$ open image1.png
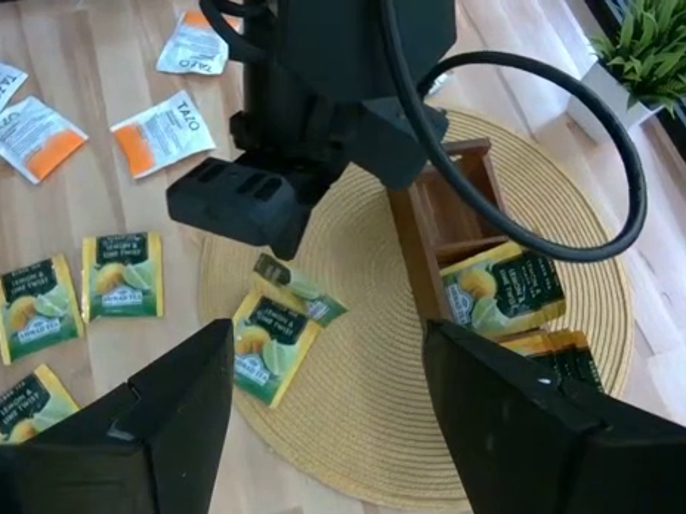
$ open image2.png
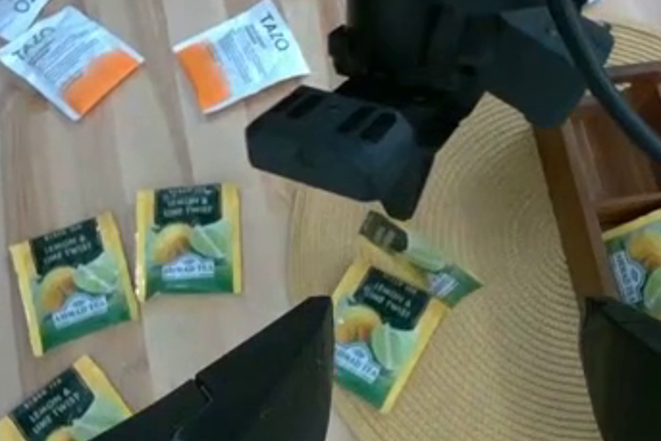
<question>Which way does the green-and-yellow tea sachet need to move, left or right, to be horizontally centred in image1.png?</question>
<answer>Right.</answer>
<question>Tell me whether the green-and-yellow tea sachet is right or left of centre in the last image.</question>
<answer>Left.</answer>
